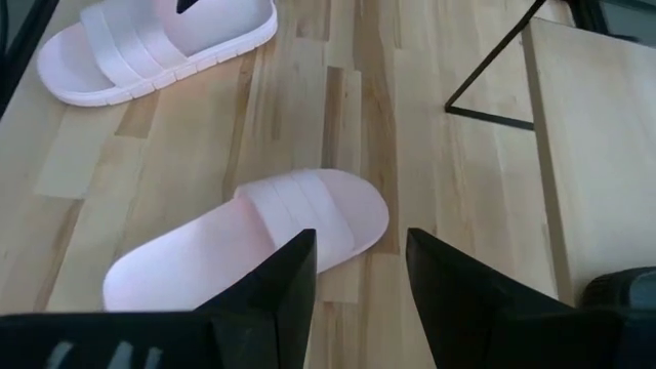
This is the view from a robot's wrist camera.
Input: Tell me the distance from the viewpoint to the wide strap at (290, 198). Reply in plain English.
Output: The wide strap at (290, 198) appears at a camera distance of 28.3 centimetres.
Input: Please state the horizontal and vertical adjustment that aligns the gripper's axis with the pink slide at (178, 271). Reply in plain English.
Output: For a straight-on approach to the pink slide at (178, 271), shift the end effector 14.2 centimetres left and 11.0 centimetres down.
Input: Am I to the right of the wide strap at (290, 198), meaning I should slide left? Yes or no?
Output: Yes.
Input: How far does the hand need to go straight ahead to be even with the pink slide at (178, 271)? Reply in plain English.
Output: Ignoring sideways offset, the pink slide at (178, 271) is ahead of the fingertips along the gripper's pointing direction by 13.9 centimetres.
